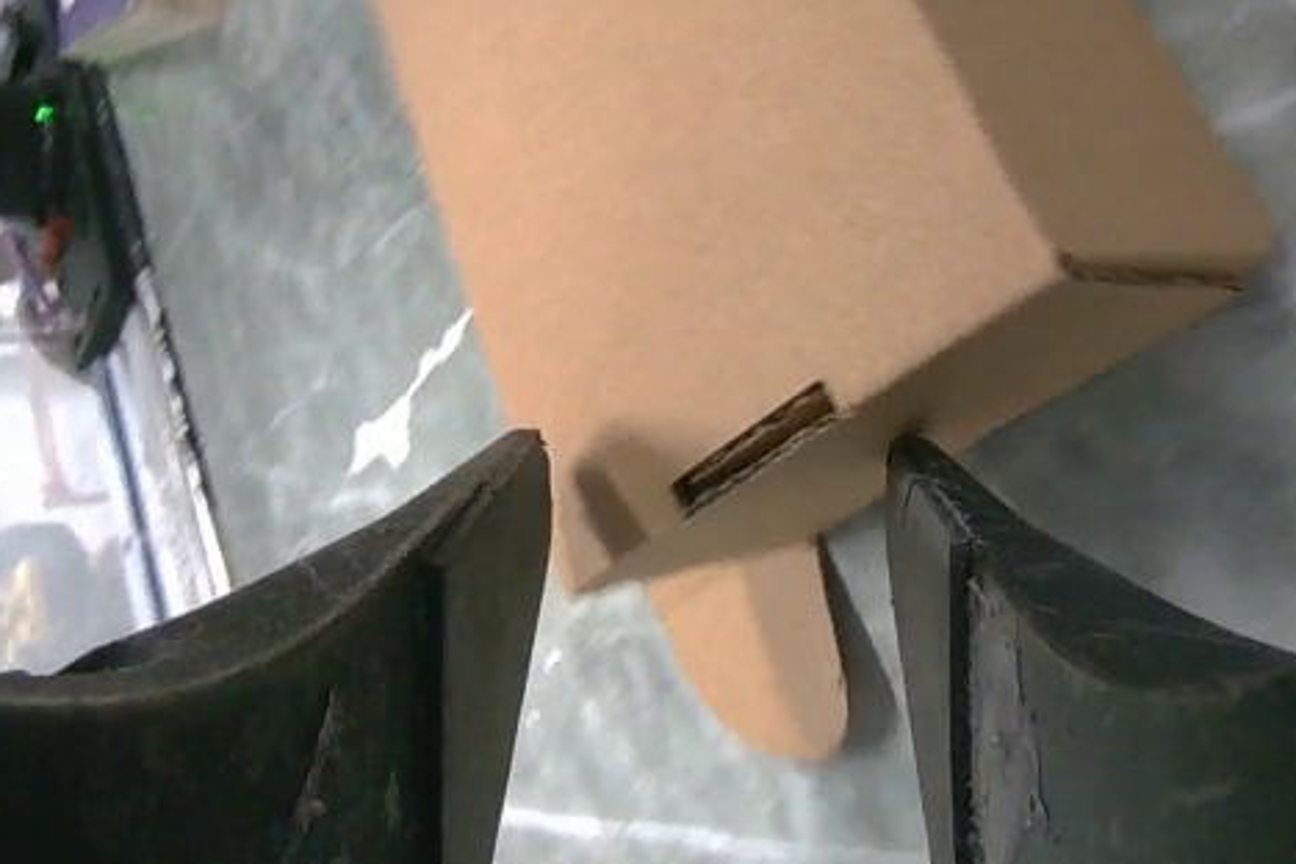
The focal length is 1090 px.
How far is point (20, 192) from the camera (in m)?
0.472
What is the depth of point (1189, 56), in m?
0.147
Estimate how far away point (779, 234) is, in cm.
12.6
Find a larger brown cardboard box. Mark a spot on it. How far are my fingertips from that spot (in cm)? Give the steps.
Where the fingertips would meet: pixel (737, 445), depth ≈ 14.9 cm
Larger brown cardboard box: pixel (823, 162), depth ≈ 12.1 cm
Ahead = object depth − fingertip depth = 12.1 − 14.9 = -2.8 cm
Right of the fingertips ≈ 1.0 cm
Down from the fingertips ≈ -3.5 cm
Straight-line distance = √(ahead² + right² + down²) = √((-2.8)² + 1.0² + (-3.5)²) = 4.6 cm
